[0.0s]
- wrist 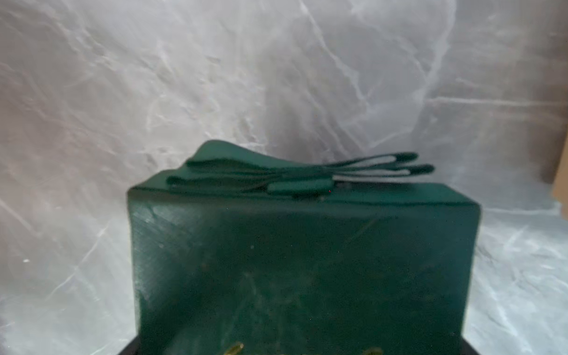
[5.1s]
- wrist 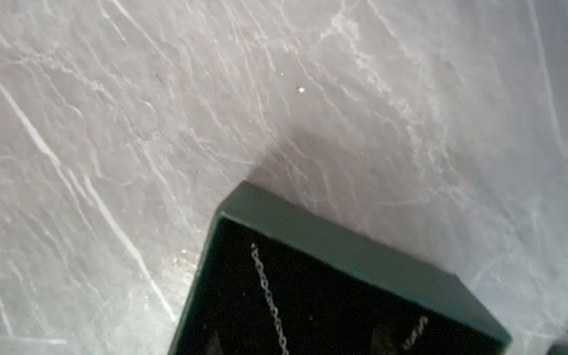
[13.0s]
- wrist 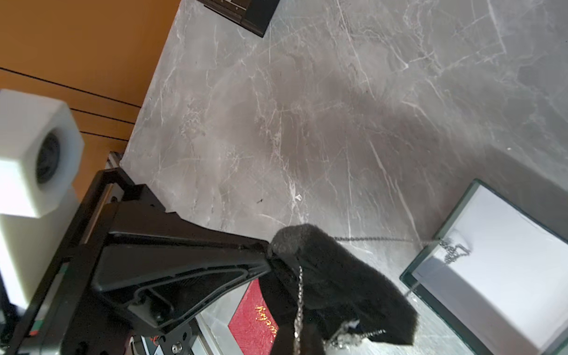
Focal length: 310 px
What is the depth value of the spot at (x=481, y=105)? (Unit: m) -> The camera is 0.220 m from the spot at (x=481, y=105).
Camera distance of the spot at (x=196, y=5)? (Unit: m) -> I'd say 0.491 m.
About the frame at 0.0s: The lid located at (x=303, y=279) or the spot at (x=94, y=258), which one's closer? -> Closer: the lid located at (x=303, y=279)
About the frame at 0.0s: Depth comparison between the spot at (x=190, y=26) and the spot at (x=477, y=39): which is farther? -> The spot at (x=190, y=26) is further.
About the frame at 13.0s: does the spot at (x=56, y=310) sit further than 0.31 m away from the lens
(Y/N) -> N
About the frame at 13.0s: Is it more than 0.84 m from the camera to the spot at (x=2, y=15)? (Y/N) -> N
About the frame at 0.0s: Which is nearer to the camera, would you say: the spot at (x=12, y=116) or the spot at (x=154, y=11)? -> The nearer one is the spot at (x=154, y=11).
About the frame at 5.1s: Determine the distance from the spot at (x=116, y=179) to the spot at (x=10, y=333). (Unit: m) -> I'd say 0.071 m.
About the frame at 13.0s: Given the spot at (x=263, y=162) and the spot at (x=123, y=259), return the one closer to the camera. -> The spot at (x=123, y=259) is nearer the lens.
